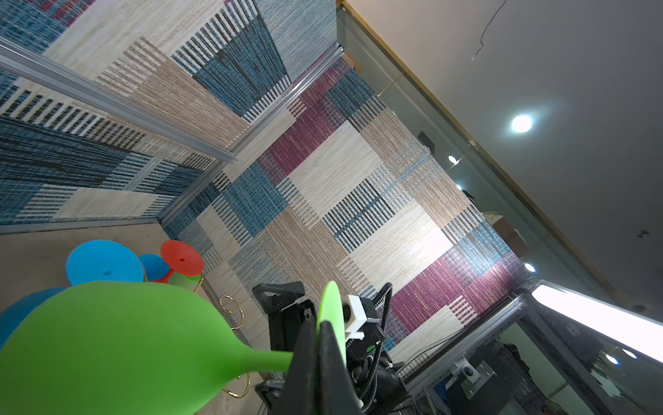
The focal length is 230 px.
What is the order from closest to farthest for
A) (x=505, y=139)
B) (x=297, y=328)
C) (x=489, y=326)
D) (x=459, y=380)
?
(x=297, y=328) → (x=489, y=326) → (x=459, y=380) → (x=505, y=139)

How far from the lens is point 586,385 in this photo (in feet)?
5.65

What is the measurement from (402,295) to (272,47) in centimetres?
85.1

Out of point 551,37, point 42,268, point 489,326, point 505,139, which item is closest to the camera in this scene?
point 42,268

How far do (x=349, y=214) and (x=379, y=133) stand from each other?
0.970ft

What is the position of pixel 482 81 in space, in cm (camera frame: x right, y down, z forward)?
(132.2, -89.3, 185.7)

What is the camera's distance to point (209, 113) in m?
0.70

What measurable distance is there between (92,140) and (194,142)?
0.21 metres

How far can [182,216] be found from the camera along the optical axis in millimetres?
962

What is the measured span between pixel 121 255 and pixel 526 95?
2.32 meters

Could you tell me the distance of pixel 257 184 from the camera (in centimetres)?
91.6

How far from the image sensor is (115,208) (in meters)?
0.74

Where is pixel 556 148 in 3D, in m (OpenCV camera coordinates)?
(1.777, -0.360, 1.727)

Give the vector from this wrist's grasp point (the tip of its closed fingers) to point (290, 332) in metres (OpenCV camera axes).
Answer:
(-0.039, 0.125, 0.238)

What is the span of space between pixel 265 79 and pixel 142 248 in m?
0.66

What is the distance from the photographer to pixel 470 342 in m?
0.77

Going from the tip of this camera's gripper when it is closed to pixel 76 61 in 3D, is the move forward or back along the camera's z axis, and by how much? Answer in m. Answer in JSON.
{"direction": "forward", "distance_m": 0.306}

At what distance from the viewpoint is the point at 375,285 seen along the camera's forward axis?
0.83m

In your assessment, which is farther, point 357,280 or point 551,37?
point 551,37

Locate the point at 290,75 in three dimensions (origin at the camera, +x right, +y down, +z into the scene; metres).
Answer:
(-0.097, -0.413, 0.824)

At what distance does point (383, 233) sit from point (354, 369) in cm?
50.8

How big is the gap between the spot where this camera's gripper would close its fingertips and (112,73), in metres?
0.60

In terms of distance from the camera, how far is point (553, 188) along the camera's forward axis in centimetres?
197.2

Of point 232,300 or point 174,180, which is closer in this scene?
point 174,180

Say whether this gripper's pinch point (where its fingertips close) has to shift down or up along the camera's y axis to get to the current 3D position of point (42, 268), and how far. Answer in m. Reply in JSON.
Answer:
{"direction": "down", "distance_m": 0.091}

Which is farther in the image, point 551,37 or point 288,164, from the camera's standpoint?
point 551,37

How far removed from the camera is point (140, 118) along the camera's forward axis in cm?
50.2
